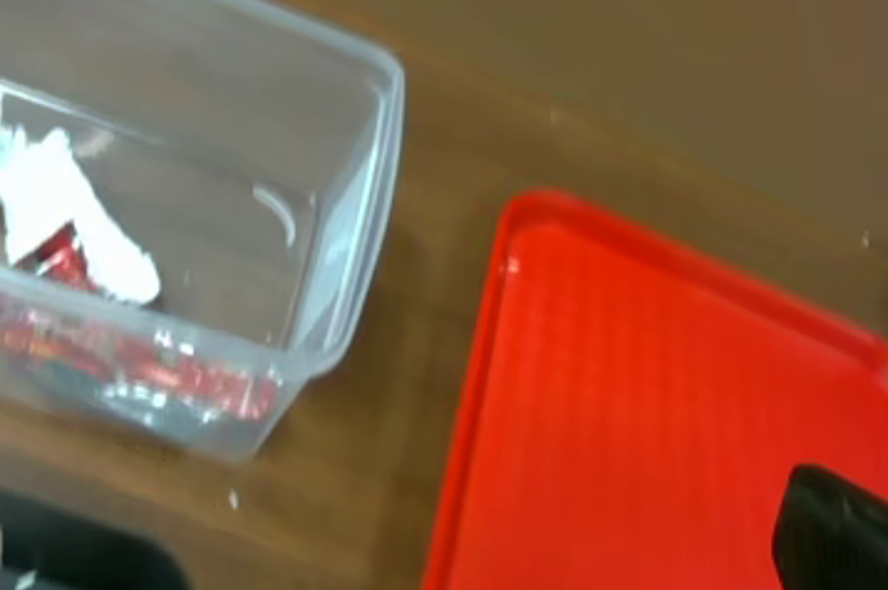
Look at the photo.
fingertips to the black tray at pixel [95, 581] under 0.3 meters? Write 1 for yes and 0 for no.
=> 1
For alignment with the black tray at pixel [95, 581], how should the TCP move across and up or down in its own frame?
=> left 0.099 meters, down 0.152 meters
